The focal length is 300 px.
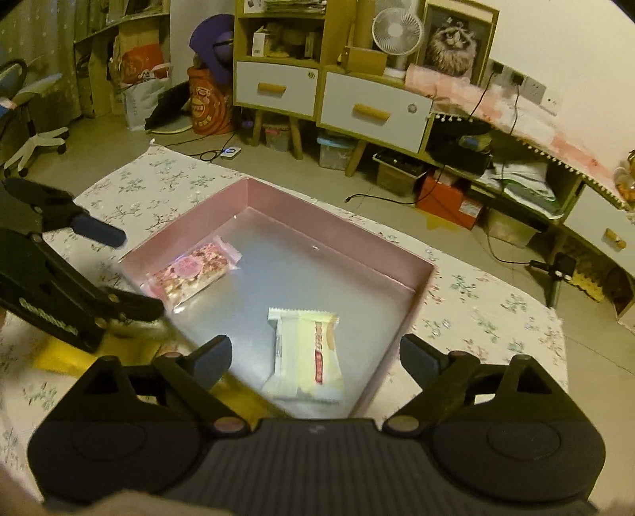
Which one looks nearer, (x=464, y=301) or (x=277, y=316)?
(x=277, y=316)

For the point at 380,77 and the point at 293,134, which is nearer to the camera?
the point at 380,77

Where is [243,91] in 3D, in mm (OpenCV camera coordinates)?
(-285, -712, 993)

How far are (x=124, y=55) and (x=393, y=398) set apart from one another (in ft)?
6.071

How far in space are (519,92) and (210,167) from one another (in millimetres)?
1078

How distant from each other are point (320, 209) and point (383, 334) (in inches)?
5.96

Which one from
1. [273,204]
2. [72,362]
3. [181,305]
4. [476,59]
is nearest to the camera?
[72,362]

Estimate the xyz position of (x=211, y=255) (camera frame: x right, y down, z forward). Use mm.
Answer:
(-104, -16, 283)

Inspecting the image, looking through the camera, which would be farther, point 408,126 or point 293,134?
point 293,134

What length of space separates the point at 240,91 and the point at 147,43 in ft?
3.092

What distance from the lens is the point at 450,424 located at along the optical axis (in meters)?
0.051

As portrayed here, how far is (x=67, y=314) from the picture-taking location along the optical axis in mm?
116

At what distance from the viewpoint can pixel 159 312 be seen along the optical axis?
17.5cm

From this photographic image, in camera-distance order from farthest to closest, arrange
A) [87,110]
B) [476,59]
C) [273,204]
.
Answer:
[87,110] → [476,59] → [273,204]

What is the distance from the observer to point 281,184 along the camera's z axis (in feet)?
3.345

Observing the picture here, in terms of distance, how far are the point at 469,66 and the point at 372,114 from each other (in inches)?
17.59

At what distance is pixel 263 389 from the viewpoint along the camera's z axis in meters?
0.210

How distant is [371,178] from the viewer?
1.093 metres

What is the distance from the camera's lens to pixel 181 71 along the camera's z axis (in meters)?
1.282

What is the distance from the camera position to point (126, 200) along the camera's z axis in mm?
384

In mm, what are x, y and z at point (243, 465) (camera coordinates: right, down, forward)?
(-12, 33, 41)

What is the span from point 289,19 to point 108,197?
3.282 ft

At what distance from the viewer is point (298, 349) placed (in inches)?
9.21
